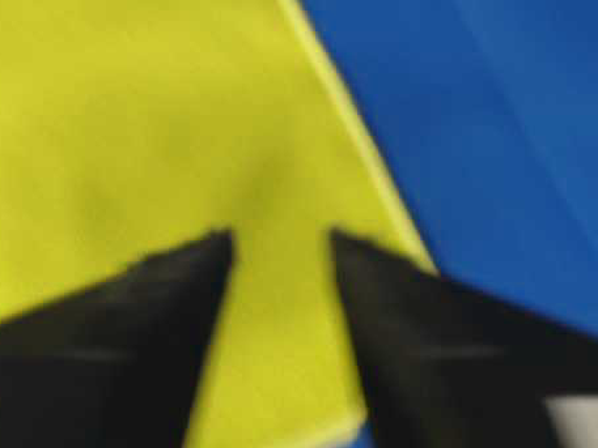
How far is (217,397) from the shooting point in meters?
0.268

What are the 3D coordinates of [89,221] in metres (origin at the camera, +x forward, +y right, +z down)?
(0.283, -0.070, -0.001)

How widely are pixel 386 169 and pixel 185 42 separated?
85 mm

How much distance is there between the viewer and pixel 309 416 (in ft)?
0.870

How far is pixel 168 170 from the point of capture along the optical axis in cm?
28.8

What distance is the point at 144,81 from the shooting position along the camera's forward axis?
297mm

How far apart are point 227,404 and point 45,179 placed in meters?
0.098

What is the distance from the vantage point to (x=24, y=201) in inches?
11.21

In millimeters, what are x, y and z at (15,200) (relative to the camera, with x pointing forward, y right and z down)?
(285, -95, -8)

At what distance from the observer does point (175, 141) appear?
29.1 cm

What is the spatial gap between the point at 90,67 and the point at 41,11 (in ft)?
0.099

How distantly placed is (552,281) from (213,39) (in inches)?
5.60

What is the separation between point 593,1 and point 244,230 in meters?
0.148

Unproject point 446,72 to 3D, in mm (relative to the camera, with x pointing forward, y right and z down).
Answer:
(296, 51, -53)

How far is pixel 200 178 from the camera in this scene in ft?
0.941

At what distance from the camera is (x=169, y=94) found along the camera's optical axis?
29.5cm

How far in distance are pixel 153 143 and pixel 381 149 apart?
0.078 meters

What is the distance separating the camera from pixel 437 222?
280 millimetres
